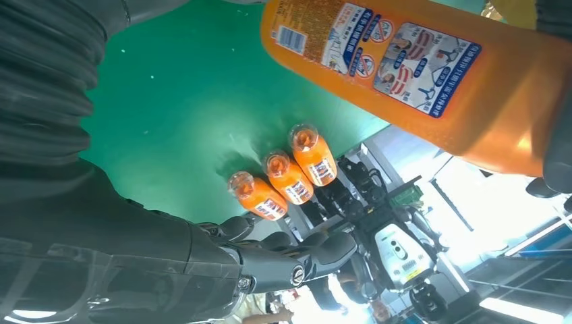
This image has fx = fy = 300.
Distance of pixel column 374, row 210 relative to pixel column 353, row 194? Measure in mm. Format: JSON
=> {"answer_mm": 66}
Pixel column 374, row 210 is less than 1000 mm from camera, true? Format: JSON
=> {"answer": true}
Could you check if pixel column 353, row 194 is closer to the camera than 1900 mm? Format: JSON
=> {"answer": true}
